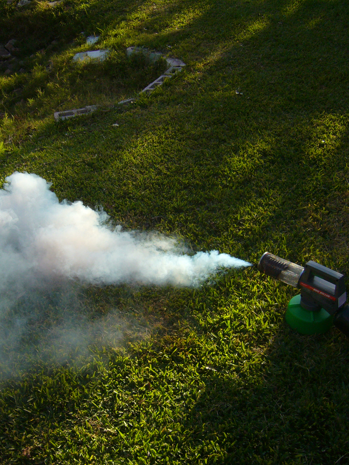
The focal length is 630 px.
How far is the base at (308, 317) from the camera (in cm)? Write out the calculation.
Edges: (288, 302), (330, 328)
Real span ≈ 18.2 cm
Apparent span = √((330 − 288)² + (328 − 302)²) = 49 px
Depth = focal length × real span ÷ apparent span = 630 × 18.2 ÷ 49 = 234.0 cm
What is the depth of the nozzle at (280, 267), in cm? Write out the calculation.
Edges: (259, 260), (300, 277)
Real span ≈ 16.5 cm
Apparent span = √((300 − 259)² + (277 − 260)²) = 44 px
Depth = focal length × real span ÷ apparent span = 630 × 16.5 ÷ 44 = 236.2 cm
